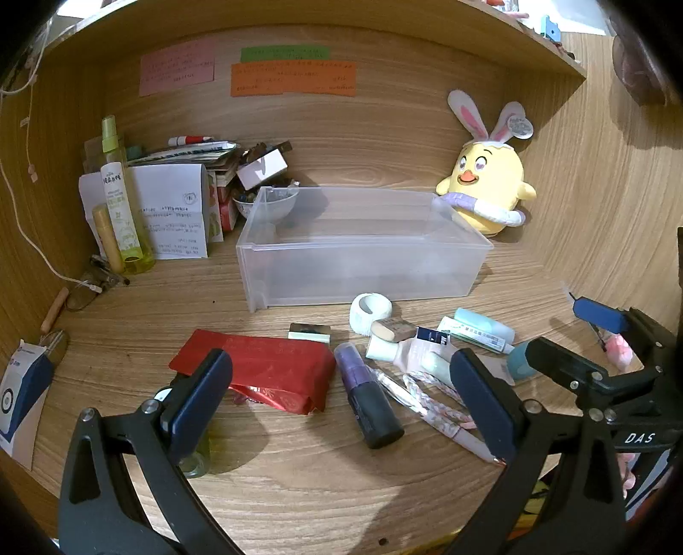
[request] If I'm looking through this camera, how far away is the point at [329, 351]? A rough figure will do.
[reply] 20 cm
[request] For this image, determine the depth of the point at [343, 310]. A rough figure will do.
[reply] 27 cm
[request] Is it the point at [374, 430] or the point at [493, 303] that's closer to the camera?
[reply] the point at [374, 430]
[request] The point at [163, 194] or the point at [290, 98]: which one is nearer the camera?
[reply] the point at [163, 194]
[request] Is the point at [484, 424] less than 3 cm from the camera? Answer yes or no.
[reply] no
[request] What's the as-the-crow-flies distance from the point at [374, 430] to the point at [493, 303]? A rough figure will do.
[reply] 23 cm
